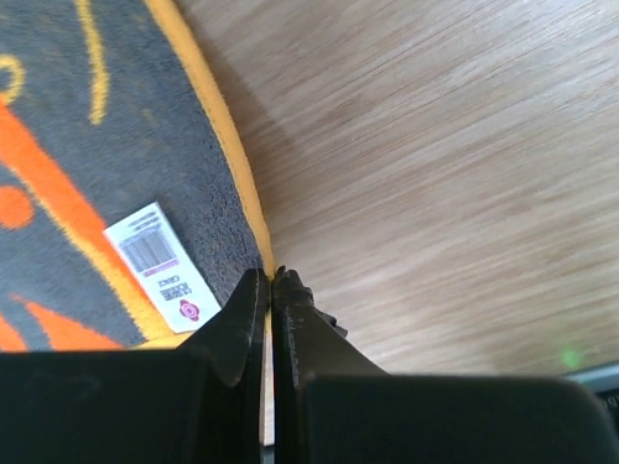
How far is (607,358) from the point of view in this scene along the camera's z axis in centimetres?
17.8

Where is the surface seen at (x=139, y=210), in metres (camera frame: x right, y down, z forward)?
(-0.059, -0.007, 0.165)

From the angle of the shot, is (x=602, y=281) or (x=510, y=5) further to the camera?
(x=602, y=281)

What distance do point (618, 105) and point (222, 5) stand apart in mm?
108

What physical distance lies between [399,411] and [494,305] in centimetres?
15.0

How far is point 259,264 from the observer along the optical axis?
0.549ft

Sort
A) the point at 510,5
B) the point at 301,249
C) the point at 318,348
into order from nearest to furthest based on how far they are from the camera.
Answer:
the point at 318,348
the point at 510,5
the point at 301,249

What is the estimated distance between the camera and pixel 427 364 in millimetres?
190

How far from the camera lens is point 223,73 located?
0.138 metres

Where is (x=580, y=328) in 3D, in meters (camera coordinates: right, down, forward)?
(0.093, 0.033, 0.172)

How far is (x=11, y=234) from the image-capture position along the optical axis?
17.8 cm

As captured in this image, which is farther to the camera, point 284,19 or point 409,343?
point 409,343

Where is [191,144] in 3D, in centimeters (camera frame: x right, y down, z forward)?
(-3.7, -2.7, 14.9)

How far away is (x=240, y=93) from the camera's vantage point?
0.461 ft

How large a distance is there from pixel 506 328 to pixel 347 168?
3.28 inches

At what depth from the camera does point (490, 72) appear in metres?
0.130

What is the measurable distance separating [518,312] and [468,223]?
0.041m

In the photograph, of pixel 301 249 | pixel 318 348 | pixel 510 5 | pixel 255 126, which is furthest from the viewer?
pixel 301 249

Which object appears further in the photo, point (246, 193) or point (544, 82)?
point (246, 193)

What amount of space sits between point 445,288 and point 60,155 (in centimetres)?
13.8

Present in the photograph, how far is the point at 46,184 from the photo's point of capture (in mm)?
163

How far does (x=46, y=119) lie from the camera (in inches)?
5.89

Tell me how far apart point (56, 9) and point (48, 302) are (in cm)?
12.0
